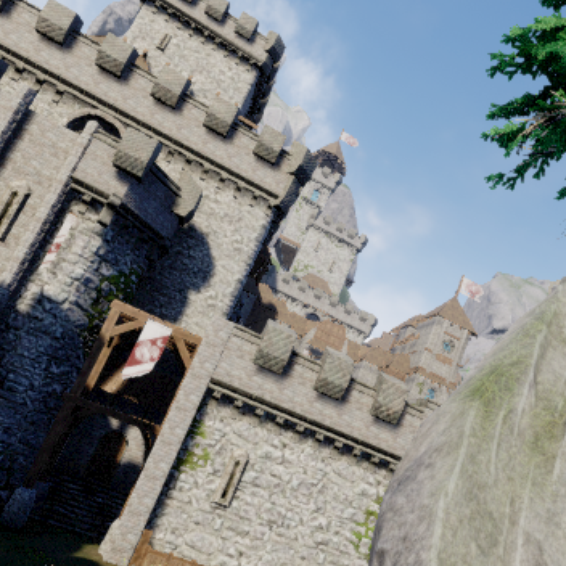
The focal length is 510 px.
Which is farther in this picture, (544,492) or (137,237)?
(137,237)

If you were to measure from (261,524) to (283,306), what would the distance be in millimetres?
52681

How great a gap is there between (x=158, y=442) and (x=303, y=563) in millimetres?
8401

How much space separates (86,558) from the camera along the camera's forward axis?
756 inches

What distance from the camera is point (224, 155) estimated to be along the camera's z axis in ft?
104

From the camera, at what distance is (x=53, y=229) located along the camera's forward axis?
988 inches

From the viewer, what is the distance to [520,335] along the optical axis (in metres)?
3.74

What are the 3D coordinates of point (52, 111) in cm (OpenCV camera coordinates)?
(-1163, -843, 3061)

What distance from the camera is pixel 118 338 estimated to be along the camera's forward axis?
25576 millimetres

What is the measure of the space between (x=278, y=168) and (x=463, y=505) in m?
31.0

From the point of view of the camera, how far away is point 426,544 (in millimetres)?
2126

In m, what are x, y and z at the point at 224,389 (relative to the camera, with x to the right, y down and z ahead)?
(-2.46, 4.75, 22.39)

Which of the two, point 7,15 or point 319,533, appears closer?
point 319,533

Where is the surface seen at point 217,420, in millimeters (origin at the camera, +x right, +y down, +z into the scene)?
(-2773, 6112, 22377)

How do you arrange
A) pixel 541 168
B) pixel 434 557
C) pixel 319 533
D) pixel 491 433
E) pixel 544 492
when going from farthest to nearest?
pixel 319 533 → pixel 541 168 → pixel 491 433 → pixel 544 492 → pixel 434 557

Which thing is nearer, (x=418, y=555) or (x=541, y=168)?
(x=418, y=555)

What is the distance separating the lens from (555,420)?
2.91m

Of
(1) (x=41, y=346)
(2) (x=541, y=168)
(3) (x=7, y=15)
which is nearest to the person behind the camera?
(2) (x=541, y=168)

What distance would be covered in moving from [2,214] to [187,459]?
1310 cm

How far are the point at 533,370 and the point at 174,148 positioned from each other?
30.0 m

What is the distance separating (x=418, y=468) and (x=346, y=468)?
21.9 metres

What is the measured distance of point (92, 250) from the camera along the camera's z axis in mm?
25349

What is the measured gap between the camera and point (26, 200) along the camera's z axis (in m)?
25.1
